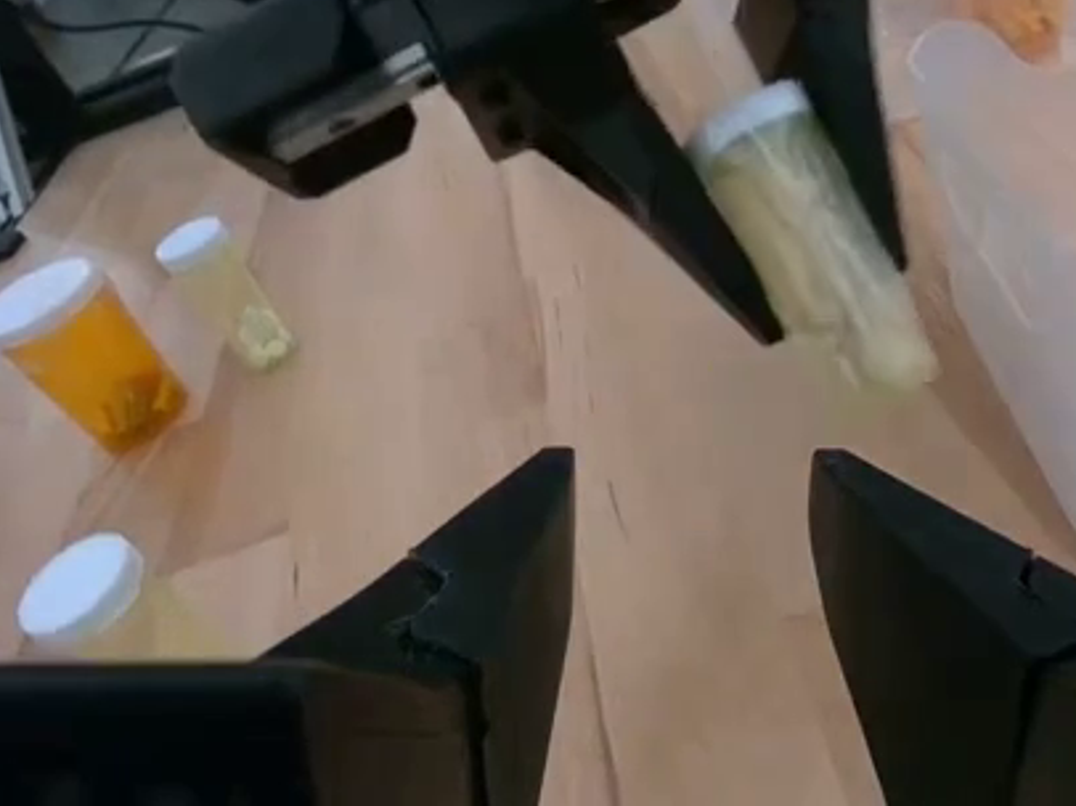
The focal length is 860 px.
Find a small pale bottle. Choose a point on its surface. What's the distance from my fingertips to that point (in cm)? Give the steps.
Where the fingertips would meet: pixel (705, 480), depth ≈ 10.9 cm
Small pale bottle: pixel (812, 224), depth ≈ 16.4 cm
Ahead = object depth − fingertip depth = 16.4 − 10.9 = 5.5 cm
Right of the fingertips ≈ 2.6 cm
Down from the fingertips ≈ -3.9 cm
Total distance = √(ahead² + right² + down²) = √(5.5² + 2.6² + (-3.9)²) = 7.2 cm
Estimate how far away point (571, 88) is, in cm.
15.8
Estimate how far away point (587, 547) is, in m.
0.24
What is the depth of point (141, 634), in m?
0.20
